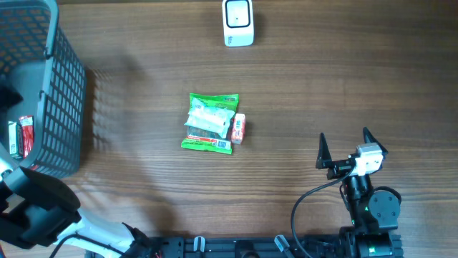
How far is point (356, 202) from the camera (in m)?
0.666
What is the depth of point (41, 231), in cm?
47.3
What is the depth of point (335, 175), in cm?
70.7
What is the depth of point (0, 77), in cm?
68.2
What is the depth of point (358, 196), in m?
0.666
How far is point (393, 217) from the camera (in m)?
0.582
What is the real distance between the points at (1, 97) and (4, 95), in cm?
0.7
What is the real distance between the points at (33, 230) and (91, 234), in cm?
11.3
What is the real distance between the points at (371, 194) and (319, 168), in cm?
13.9
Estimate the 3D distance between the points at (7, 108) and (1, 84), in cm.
5.6
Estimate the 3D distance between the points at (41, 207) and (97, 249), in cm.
17.9
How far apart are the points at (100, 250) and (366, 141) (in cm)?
60.0
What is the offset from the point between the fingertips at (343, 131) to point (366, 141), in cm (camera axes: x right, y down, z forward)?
5.2, 2.3, -0.3
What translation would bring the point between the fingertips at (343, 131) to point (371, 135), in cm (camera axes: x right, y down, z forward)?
5.3, 0.9, -2.4
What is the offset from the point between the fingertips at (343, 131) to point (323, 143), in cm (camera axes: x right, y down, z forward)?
-5.1, 2.6, -2.5
